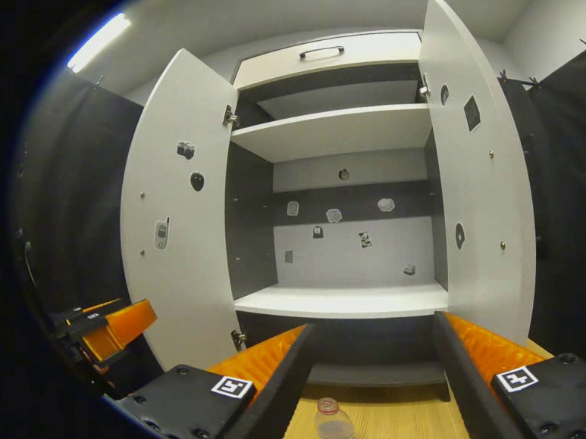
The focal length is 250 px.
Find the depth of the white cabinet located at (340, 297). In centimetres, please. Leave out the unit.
57.8
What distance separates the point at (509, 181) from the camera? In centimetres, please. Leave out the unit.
14.5
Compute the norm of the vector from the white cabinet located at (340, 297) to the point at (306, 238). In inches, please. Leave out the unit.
11.3
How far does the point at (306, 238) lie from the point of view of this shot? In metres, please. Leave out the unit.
0.811
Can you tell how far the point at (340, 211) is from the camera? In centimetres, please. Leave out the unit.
77.6
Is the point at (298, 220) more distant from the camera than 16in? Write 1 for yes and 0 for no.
1
